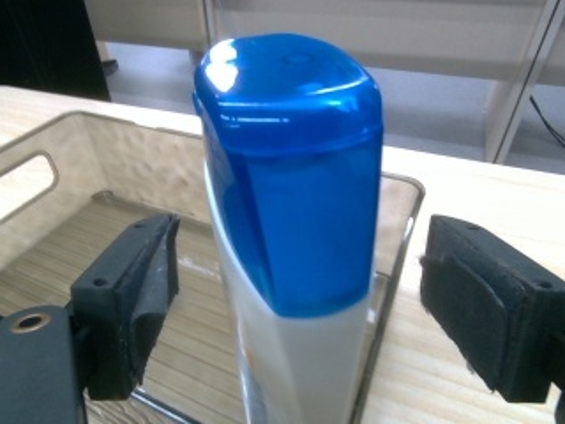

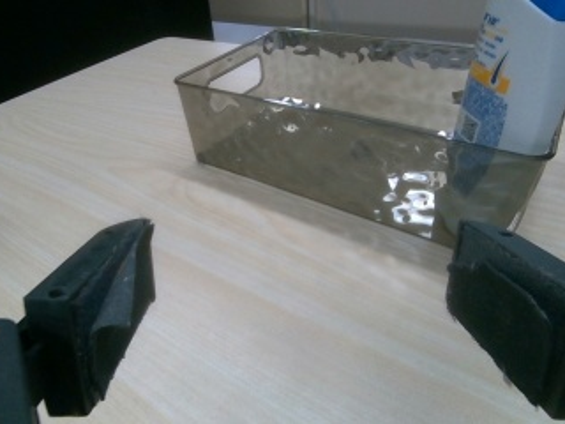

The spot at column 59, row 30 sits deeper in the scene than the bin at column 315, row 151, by 76cm.
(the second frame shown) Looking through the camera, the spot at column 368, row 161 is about 24cm away.
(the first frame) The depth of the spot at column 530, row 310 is 7cm.
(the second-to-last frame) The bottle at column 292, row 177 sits 6cm from the camera.
